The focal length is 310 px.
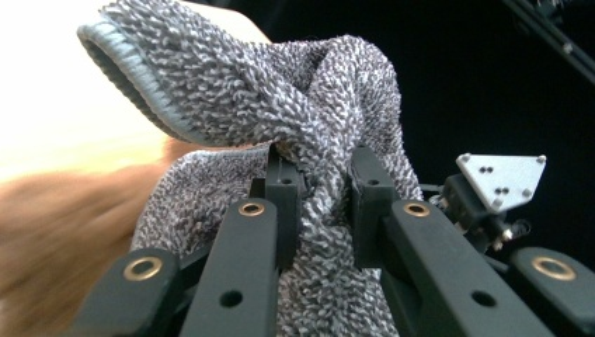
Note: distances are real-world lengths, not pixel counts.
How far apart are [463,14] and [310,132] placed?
118.8 cm

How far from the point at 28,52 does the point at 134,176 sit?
148 millimetres

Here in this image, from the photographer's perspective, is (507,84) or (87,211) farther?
(507,84)

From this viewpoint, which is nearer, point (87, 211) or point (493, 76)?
point (87, 211)

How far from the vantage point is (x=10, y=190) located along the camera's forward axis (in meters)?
0.194

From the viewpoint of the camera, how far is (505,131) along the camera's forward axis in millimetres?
1052

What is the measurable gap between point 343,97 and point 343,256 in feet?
0.165

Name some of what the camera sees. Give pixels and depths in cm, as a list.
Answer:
- cloth [281,106]: 8.8 cm

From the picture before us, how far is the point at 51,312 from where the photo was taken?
0.555 feet

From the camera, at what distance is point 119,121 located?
276mm

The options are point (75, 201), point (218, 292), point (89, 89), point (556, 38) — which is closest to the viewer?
point (218, 292)

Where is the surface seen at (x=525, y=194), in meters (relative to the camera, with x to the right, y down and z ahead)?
(0.165, 0.019, 0.219)

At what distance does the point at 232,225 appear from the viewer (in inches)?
2.77

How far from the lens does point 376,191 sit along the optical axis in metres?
0.081

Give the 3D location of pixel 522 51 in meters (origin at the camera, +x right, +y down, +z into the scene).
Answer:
(0.720, -0.376, 0.966)

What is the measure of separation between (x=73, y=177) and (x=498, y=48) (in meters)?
1.200

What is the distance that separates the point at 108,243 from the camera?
0.207 meters

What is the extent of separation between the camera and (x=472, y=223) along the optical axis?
0.227 metres
